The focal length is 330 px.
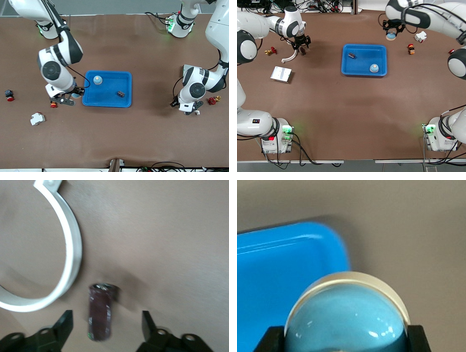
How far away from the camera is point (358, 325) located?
0.141 meters

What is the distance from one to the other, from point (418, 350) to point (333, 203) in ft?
0.747

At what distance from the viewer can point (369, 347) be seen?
140mm

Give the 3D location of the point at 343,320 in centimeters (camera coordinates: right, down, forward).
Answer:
(-0.3, 2.3, 14.2)

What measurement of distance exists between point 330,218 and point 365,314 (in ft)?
0.690

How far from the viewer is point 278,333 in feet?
0.504

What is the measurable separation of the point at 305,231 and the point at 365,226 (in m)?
0.067

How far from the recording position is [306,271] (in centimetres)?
35.5

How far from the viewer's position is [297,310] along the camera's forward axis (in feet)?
0.515

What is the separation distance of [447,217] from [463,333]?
13.8cm

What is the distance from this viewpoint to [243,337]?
1.253 ft

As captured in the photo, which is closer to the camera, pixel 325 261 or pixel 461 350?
pixel 325 261

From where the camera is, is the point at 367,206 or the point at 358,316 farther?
the point at 367,206

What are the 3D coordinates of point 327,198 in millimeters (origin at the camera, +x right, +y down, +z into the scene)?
(-24, -70, 333)

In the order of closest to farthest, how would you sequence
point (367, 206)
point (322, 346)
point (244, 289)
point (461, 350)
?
point (322, 346) → point (367, 206) → point (244, 289) → point (461, 350)

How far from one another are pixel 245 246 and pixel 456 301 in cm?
23.3

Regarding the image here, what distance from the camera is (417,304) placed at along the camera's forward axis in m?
0.370

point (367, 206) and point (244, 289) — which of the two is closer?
point (367, 206)

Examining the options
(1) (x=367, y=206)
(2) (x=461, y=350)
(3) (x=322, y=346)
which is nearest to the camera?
(3) (x=322, y=346)

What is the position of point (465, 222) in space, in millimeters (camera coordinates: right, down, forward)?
(122, -46, 338)

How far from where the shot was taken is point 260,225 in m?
0.343

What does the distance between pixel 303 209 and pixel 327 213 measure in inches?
1.00

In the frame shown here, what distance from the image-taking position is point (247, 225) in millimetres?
343
